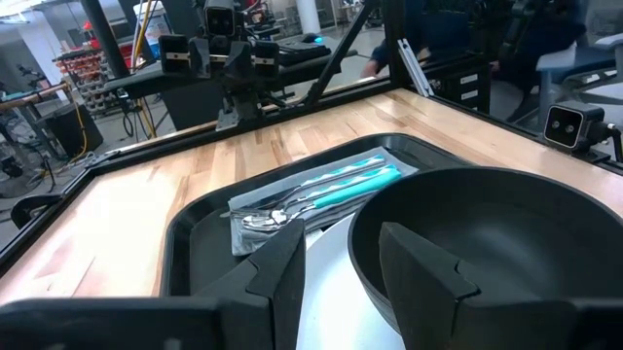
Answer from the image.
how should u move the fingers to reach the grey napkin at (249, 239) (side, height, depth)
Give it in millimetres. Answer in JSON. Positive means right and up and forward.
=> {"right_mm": -83, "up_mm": -129, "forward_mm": 209}
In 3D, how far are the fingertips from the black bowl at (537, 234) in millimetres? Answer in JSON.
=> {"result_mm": 185}
